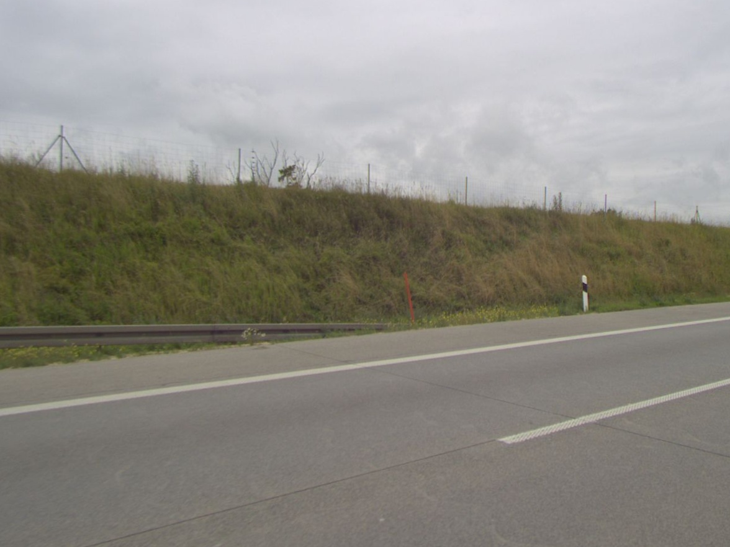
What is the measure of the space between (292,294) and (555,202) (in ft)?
56.3

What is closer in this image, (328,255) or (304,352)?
(304,352)

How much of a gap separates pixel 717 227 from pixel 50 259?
36593mm

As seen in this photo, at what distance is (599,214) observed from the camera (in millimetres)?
30828

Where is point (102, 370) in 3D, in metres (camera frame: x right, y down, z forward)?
(-3.55, 1.27, 8.82)

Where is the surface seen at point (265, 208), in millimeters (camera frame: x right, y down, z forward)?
(-3033, -1939, 19284)

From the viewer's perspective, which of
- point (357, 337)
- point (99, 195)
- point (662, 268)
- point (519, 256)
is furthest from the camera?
point (662, 268)

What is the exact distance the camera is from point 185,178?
1906cm

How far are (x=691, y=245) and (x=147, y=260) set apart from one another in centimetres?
2803

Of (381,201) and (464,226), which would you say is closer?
(381,201)

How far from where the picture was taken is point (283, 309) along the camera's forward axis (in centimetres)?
1573

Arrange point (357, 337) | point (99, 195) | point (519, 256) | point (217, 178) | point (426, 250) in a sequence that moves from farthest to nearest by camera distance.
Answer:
point (519, 256)
point (426, 250)
point (217, 178)
point (99, 195)
point (357, 337)

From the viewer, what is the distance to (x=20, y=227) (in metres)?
15.0

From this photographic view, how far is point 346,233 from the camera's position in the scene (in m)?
19.9

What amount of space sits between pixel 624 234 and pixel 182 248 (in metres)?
21.9

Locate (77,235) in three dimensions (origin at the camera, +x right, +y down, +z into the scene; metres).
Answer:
(-6.66, -0.86, 15.02)

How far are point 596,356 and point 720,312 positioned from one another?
385 inches

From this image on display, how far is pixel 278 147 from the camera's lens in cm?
3452

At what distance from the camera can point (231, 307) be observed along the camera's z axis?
597 inches

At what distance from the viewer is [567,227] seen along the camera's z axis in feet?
90.5

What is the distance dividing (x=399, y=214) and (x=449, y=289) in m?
3.99

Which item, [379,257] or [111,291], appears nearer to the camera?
[111,291]

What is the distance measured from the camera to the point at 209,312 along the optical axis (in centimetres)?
1482
